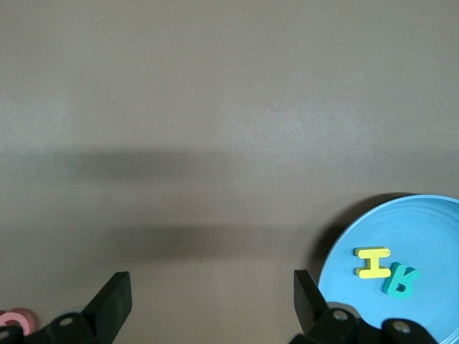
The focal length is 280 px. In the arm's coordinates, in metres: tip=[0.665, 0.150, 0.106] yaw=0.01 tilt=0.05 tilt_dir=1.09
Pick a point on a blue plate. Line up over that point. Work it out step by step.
Blue plate: at (422, 236)
Where the gripper would land: (216, 225)
Offset right in the picture ≈ 0.208 m
Offset up in the picture ≈ -0.016 m
Picture right, in the arm's axes = (cos(yaw), sin(yaw)) = (cos(0.01), sin(0.01)) = (1.000, 0.010)
Picture up, in the arm's axes = (-sin(yaw), cos(yaw)) = (-0.010, 1.000)
Move = offset right × picture right + offset up × picture up = 0.208 × (1.000, 0.010) + (-0.016) × (-0.010, 1.000) = (0.208, -0.014) m
New position = tip + move = (0.665, 0.150) + (0.208, -0.014) = (0.873, 0.136) m
Length of the move = √(0.208² + (-0.014)²) = 0.208 m
Already lined up (within 0.02 m)? 0.208 ≥ 0.02, so no
